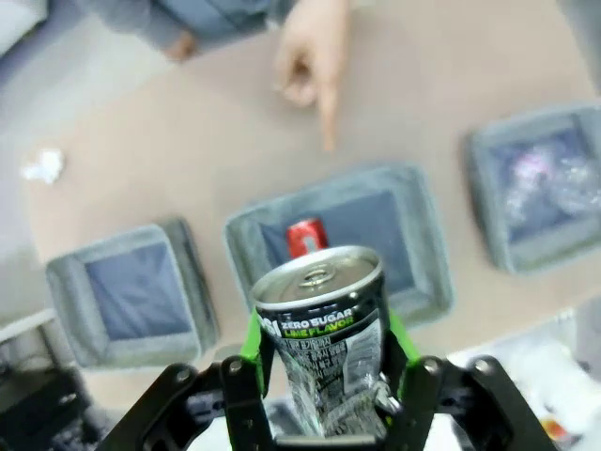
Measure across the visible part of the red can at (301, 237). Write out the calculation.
Real size: about 5.4 cm
Opposite edges: (287, 242), (324, 231)
Size in pixels = sqrt((324 - 287)^2 + (242 - 231)^2) = 39 px
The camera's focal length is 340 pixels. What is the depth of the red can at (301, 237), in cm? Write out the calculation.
Distance from the camera = focal length * real size / size in pixels = 340 * 5.4 / 39 = 47.1 cm
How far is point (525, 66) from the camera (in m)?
0.45
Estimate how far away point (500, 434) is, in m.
0.07
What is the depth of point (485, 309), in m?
0.50
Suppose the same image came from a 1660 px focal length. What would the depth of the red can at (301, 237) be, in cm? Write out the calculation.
Distance from the camera = focal length * real size / size in pixels = 1660 * 5.4 / 39 = 229.8 cm
